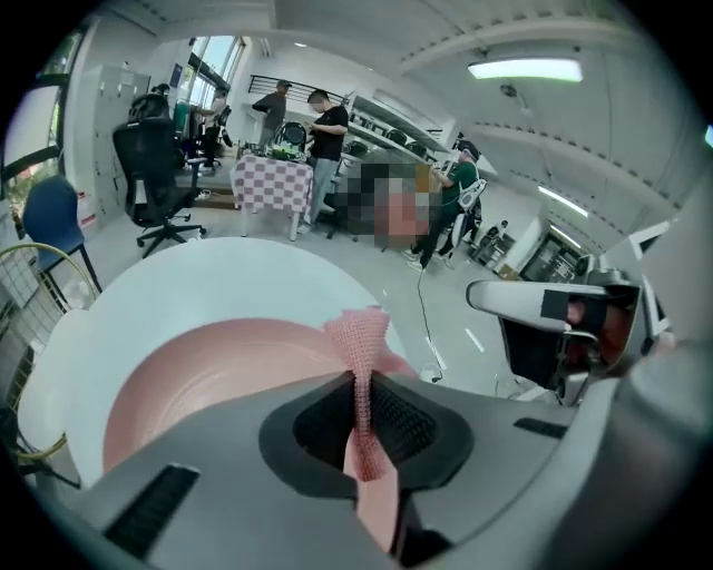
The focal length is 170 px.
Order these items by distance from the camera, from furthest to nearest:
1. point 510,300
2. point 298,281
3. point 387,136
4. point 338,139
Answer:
point 387,136 > point 338,139 > point 298,281 > point 510,300

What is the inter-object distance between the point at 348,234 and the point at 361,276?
0.883m

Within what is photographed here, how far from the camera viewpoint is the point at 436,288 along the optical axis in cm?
204.1

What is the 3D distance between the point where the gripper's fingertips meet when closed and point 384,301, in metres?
1.419

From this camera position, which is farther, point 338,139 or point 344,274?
point 338,139

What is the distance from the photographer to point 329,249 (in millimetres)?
1760

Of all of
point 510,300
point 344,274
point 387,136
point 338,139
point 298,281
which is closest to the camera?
point 510,300

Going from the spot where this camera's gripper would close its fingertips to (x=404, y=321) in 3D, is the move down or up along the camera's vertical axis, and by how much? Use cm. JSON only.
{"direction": "down", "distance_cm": 23.7}

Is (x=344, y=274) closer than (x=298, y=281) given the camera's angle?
No

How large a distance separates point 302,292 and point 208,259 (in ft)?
0.590

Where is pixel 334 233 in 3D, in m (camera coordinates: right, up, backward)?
(-0.302, 0.711, -2.112)

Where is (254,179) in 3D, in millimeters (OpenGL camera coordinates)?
(-842, 883, -1107)

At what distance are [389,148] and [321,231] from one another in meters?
1.623

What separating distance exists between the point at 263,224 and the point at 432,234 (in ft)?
6.808

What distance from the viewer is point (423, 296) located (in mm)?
1813

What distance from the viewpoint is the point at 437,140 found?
6.267ft

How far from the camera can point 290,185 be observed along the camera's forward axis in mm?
1258

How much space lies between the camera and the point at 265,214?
187.7cm

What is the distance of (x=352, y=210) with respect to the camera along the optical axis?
1983 mm

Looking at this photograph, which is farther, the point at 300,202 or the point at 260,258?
the point at 300,202

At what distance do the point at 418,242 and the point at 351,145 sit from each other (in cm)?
163.9

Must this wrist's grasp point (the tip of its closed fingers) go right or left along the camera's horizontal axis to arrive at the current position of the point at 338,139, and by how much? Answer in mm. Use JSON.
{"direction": "left", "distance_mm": 203}

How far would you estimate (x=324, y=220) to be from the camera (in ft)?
7.170

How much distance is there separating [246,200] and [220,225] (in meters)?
0.509

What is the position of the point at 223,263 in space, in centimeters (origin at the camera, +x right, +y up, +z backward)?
(-23.4, 4.3, -24.6)

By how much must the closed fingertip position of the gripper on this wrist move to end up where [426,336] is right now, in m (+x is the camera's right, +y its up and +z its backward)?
(0.587, -0.376, -1.277)

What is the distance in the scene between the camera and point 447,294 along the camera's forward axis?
206.0cm
